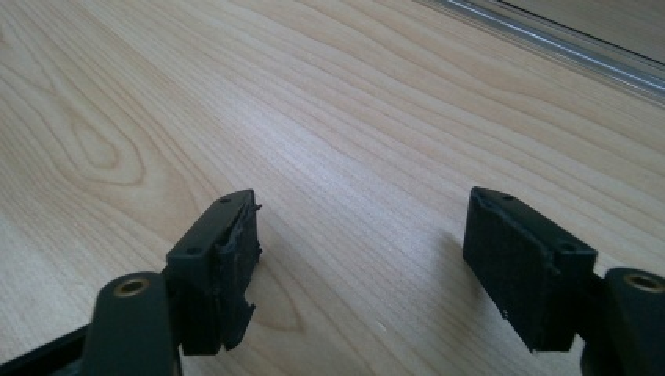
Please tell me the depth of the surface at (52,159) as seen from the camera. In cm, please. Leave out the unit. 12.6
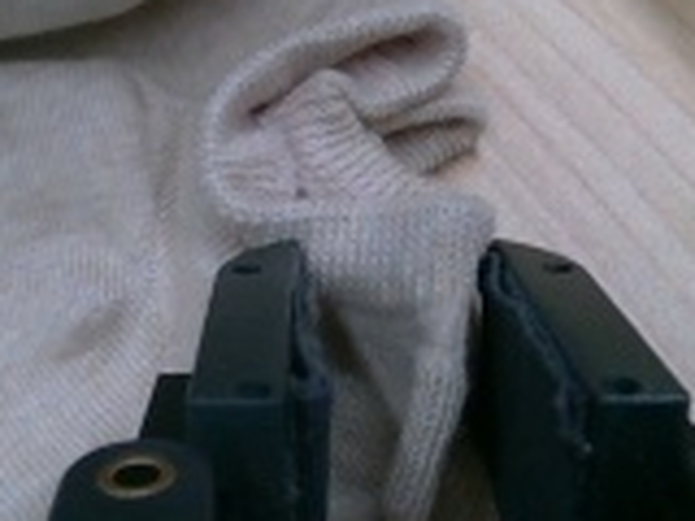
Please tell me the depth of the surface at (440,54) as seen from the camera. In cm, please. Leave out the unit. 11.1
